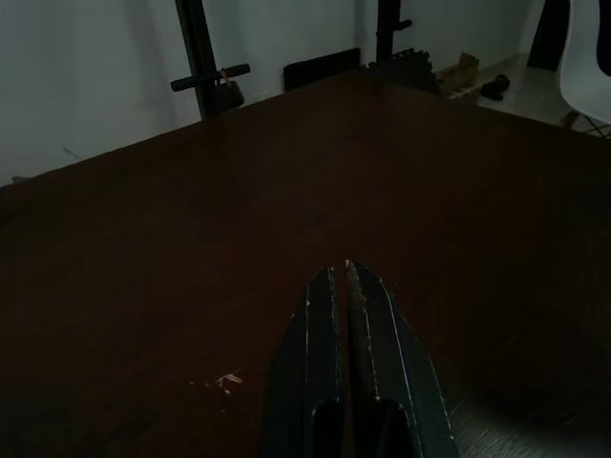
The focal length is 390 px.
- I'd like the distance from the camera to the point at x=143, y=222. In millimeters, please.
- roughly 365 mm
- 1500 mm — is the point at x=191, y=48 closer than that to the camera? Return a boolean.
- true
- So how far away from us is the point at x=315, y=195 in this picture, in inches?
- roughly 15.1 in
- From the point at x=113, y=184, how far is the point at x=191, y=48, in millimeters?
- roughly 773 mm
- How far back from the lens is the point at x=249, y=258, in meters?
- roughly 0.314 m
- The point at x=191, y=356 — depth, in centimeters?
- roughly 24.1 cm
